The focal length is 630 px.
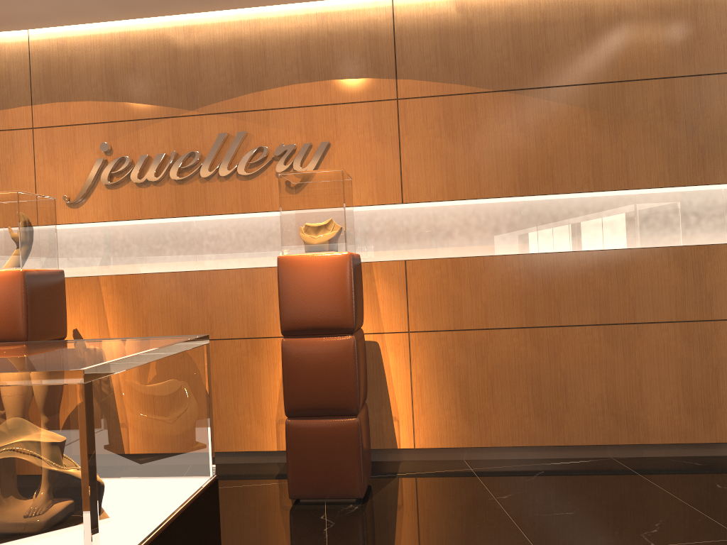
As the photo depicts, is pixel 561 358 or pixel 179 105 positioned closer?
pixel 561 358

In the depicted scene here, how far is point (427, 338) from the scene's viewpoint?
14.7 ft

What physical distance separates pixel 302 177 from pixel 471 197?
1.30 meters

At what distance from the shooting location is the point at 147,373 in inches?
51.2

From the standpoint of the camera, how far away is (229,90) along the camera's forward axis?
4.63m

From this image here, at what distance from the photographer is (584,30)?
4.35 meters

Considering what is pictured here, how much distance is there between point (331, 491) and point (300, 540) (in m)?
0.49

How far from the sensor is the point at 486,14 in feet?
14.5

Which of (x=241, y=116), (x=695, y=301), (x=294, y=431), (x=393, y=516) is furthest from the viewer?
(x=241, y=116)

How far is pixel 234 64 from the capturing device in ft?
15.2

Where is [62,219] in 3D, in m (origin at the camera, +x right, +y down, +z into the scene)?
(-2.29, -0.40, 4.78)

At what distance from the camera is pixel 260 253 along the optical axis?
15.1 feet

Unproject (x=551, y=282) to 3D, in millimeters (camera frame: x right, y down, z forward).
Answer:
(1311, 72, 4377)

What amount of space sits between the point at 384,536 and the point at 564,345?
190 cm

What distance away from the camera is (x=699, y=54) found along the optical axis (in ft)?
14.0

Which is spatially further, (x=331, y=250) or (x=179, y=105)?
(x=179, y=105)

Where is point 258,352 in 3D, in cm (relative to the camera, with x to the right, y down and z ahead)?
(-77, 58, 461)

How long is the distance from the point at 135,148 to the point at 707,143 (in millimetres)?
4056

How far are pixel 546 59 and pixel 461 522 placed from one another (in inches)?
121

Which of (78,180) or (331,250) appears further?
(78,180)

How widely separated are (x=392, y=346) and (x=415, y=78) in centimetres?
192

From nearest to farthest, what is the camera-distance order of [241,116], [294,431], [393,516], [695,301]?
[393,516] < [294,431] < [695,301] < [241,116]

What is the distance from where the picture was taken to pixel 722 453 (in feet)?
14.1
